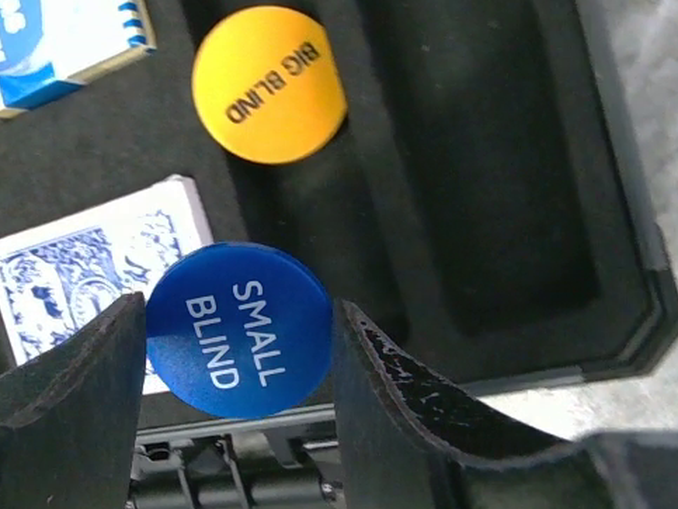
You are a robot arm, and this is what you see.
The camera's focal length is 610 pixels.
**Of the spot at pixel (94, 110) and the spot at pixel (569, 132), which sits deeper in the scene?**
spot at pixel (94, 110)

**Say the depth of the spot at pixel (635, 440). Measure in metres.**
0.036

**Roughly how far is the spot at pixel (9, 447) from the spot at pixel (635, 440) in the actual scene in metres?**
0.061

**Is the distance from the camera to the spot at pixel (205, 159) greater than the distance to the spot at pixel (232, 501)? Return a boolean.**
false

**Work out how far the spot at pixel (9, 447) is from the camera's viewpoint. Measure in metres.**
0.064

**Estimate how far from the lens the spot at pixel (315, 236) is. Measure in metres.**
0.202

**Tell me the distance between the spot at pixel (569, 132) and the spot at pixel (232, 501). Measure in metres.**
0.184

